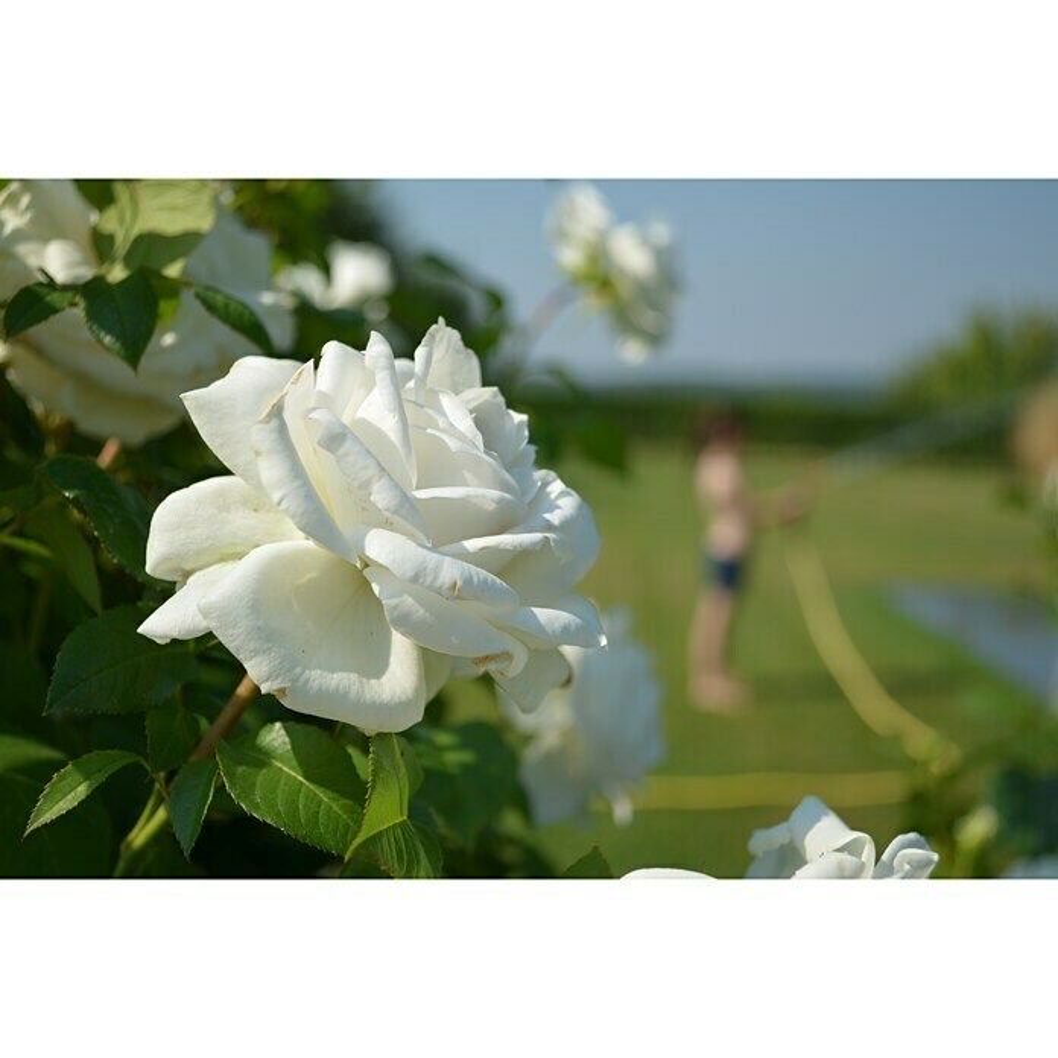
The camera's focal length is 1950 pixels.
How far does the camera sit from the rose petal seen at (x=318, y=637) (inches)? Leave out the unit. 17.8
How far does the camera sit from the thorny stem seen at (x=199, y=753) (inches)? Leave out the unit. 18.3
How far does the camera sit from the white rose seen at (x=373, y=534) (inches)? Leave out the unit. 17.7
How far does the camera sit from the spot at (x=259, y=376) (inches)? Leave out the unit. 18.0
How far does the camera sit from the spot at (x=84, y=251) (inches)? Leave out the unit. 19.8
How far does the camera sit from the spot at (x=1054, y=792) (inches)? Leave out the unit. 27.3
